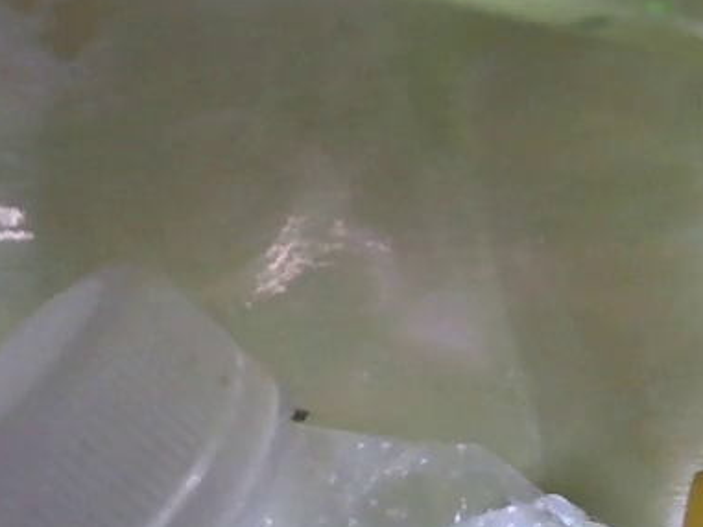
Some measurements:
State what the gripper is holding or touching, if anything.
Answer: No gripper can be clearly made out in this view, so it isn't possible to tell whether it is holding or touching anything.
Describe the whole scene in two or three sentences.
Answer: A blurry close-up shows a greenish-tan surface with a few bright patches of glare. A whitish, rounded piece with fine ridges fills the lower left, with clear plastic-looking material beside it along the bottom. There is a bright green area at the top right and a bit of yellow at the bottom right corner.
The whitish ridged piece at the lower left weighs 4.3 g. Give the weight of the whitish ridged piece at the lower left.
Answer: The whitish ridged piece weighs 4.3 g.
How far does the camera sit from the spot at pixel [606, 327]? Round it.
Answer: 9 centimetres
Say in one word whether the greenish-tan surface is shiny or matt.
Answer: Shiny
what depth is the point located at [67, 478] at
Round it.
Answer: 8 centimetres
How far from the spot at pixel [266, 323] is the point located at [67, 478]? Round it.
Answer: 3 centimetres
